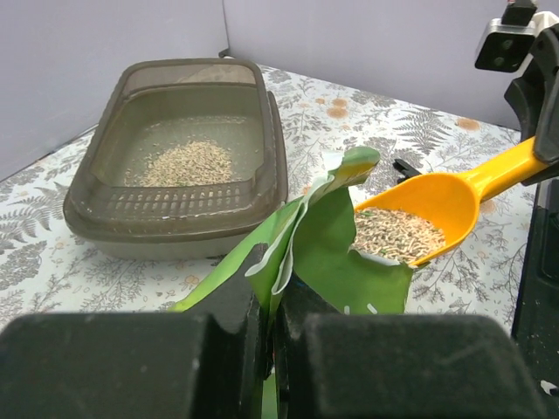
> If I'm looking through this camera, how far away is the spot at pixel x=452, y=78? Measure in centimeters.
65.5 cm
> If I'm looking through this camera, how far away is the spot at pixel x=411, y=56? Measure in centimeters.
67.2 cm
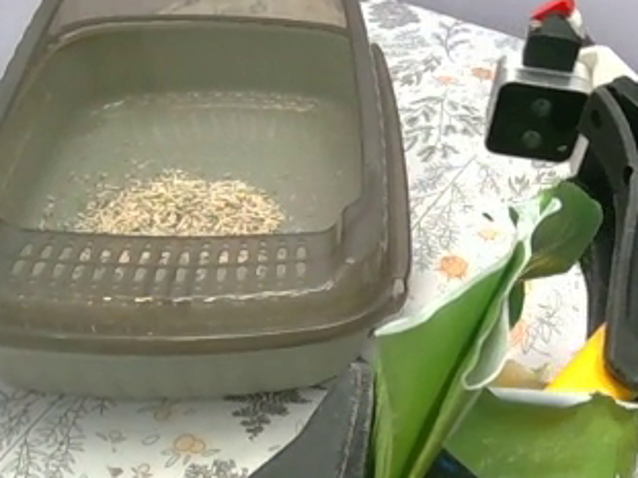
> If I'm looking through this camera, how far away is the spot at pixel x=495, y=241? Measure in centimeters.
54.9 cm
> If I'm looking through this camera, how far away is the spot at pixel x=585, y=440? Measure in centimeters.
20.2 cm
